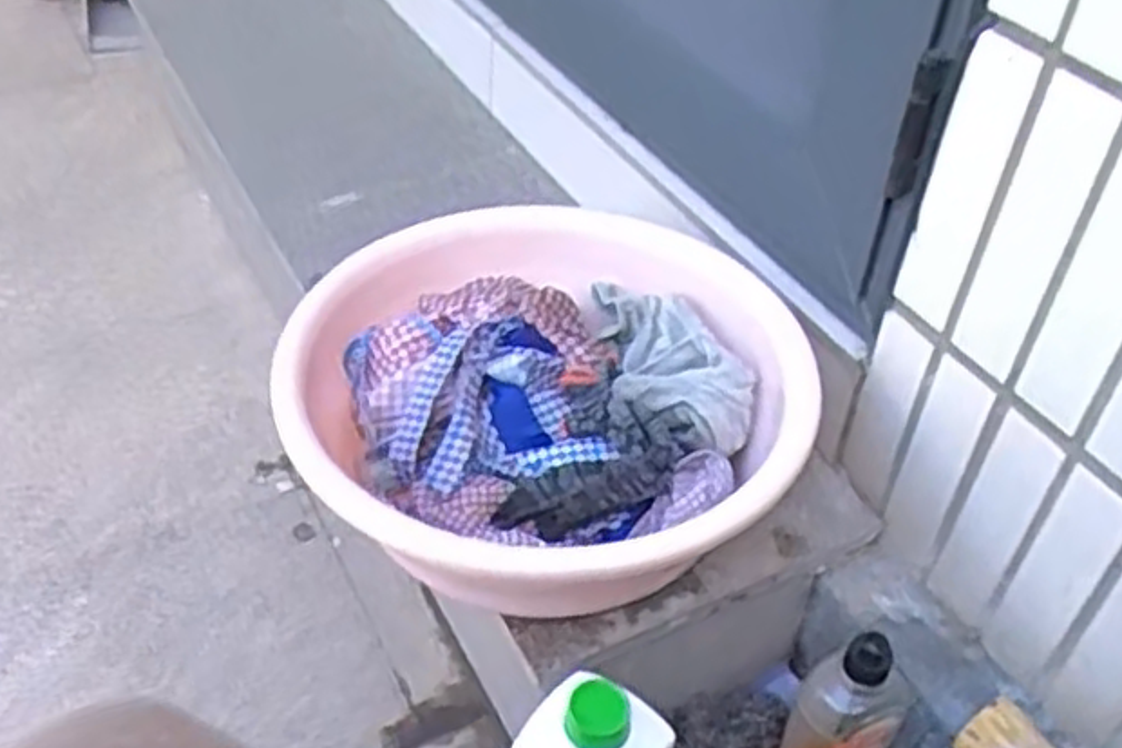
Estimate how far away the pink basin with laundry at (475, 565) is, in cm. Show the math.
Endpoints: (270, 409), (823, 409)
Actual size ~ 40.3 cm
Size in the image = 823 - 270 = 553 px
Focal length ~ 1110 px
Distance = focal length * actual size / size in the image = 1110 * 40.3 / 553 = 80.9 cm
